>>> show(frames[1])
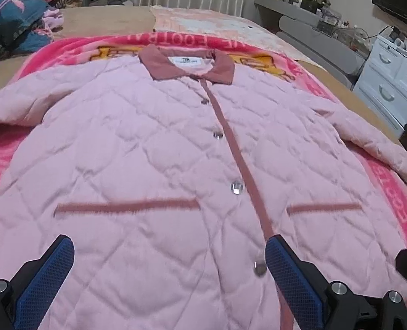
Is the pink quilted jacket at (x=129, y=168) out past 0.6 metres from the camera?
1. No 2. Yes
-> 1. No
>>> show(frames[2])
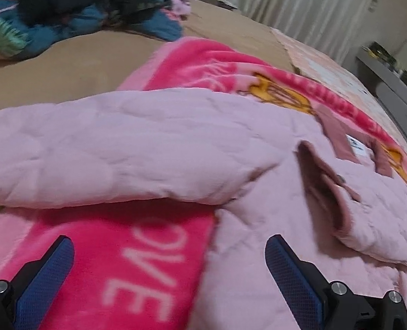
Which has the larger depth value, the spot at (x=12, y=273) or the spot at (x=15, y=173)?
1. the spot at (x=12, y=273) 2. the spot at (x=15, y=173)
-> 2. the spot at (x=15, y=173)
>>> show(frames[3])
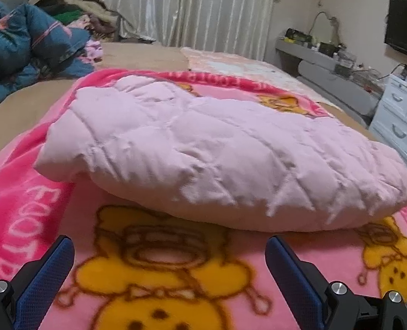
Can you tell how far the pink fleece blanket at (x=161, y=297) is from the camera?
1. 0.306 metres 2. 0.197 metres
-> 2. 0.197 metres
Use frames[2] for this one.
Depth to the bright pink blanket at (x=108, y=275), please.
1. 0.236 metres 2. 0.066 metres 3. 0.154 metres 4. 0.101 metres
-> 3. 0.154 metres
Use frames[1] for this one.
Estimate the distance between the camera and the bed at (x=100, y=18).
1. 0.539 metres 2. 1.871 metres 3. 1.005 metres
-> 3. 1.005 metres
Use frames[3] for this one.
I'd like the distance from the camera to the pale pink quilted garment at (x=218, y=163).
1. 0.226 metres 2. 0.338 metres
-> 1. 0.226 metres
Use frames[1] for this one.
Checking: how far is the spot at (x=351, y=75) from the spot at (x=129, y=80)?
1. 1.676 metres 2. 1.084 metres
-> 1. 1.676 metres
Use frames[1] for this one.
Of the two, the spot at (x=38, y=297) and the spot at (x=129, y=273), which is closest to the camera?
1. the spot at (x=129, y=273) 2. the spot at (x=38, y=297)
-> 2. the spot at (x=38, y=297)
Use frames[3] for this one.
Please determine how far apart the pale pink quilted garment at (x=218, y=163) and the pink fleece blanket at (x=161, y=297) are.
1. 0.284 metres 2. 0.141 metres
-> 2. 0.141 metres
